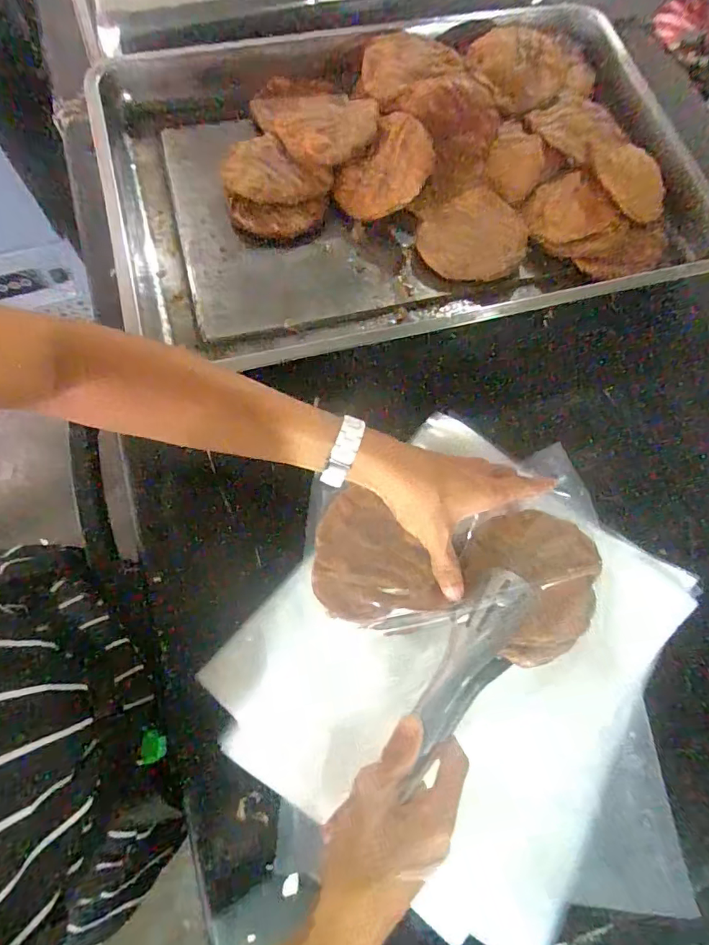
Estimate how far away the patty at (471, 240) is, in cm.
50.0
